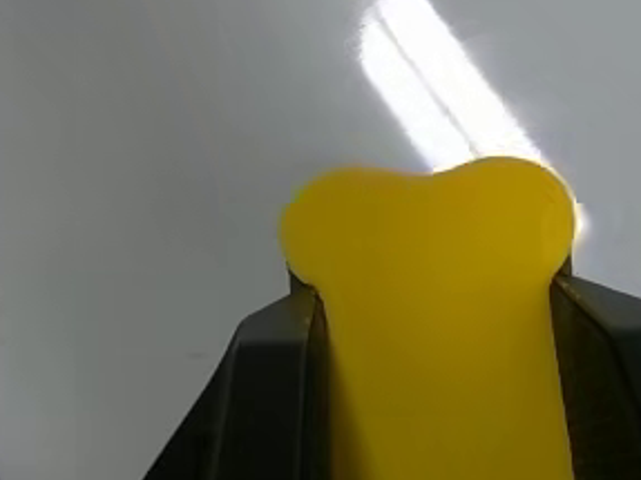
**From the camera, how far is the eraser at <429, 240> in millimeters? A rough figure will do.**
99

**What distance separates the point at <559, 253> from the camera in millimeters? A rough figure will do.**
98

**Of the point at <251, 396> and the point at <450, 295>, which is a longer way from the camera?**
point at <450, 295>

